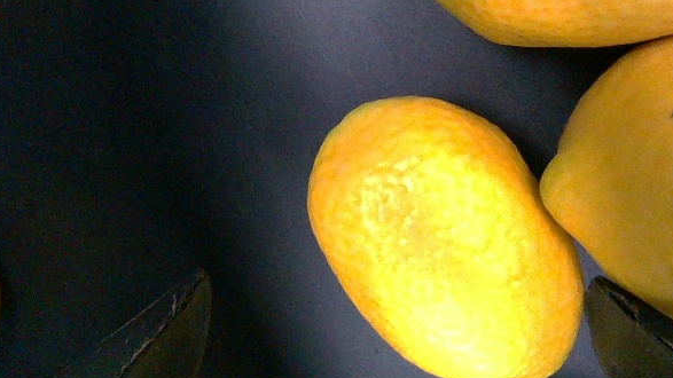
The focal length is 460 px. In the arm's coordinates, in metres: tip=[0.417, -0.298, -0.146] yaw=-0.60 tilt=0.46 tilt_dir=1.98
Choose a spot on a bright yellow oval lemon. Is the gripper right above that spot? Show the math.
Bright yellow oval lemon: pixel (446, 239)
Going straight down, the gripper lands at: (397, 288)
Error right in the picture: about 0.010 m
Error up in the picture: about 0.013 m
Picture right, in the arm's axes = (cos(yaw), sin(yaw)) = (cos(-0.60), sin(-0.60)) = (0.825, -0.565)
Picture up, in the arm's axes = (-sin(yaw), cos(yaw)) = (0.565, 0.825)
Move = error right * picture right + error up * picture up = 0.010 * (0.825, -0.565) + 0.013 * (0.565, 0.825) = (0.016, 0.005) m
New position = tip + move = (0.417, -0.298) + (0.016, 0.005) = (0.433, -0.293) m
Distance to move = sqrt(0.016^2 + 0.005^2) = 0.017 m
Lined up (within 0.02 m)? 0.017 < 0.02, so yes
